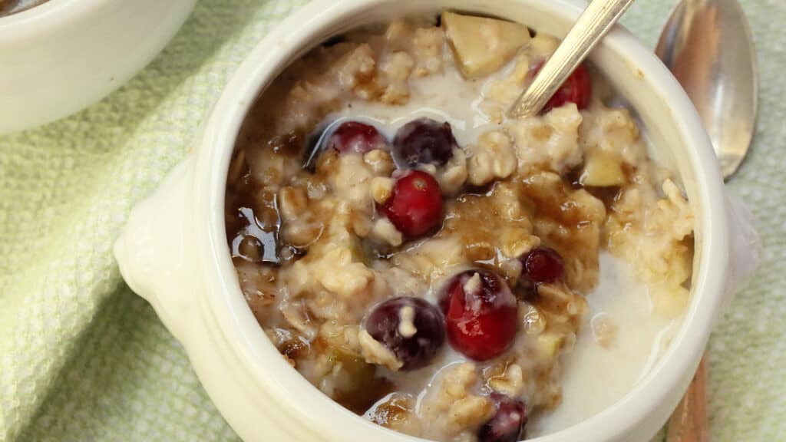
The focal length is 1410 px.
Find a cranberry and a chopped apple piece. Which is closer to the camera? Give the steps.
Cranberry: at (480, 314), depth ≈ 28.7 cm
Chopped apple piece: at (483, 41), depth ≈ 31.7 cm
Comparison: 28.7 < 31.7
Answer: cranberry
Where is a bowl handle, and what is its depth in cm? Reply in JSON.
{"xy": [163, 250], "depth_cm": 30.3}
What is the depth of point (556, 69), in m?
0.31
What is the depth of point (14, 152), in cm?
37.7
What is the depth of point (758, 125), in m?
0.40
